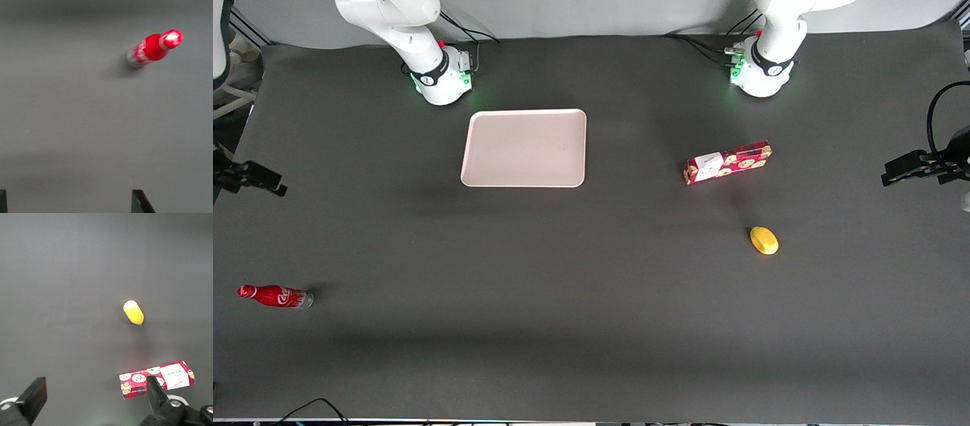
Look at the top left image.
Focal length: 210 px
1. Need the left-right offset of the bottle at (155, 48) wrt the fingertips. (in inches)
right 5.8in
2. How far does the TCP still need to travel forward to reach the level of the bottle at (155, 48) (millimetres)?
260mm
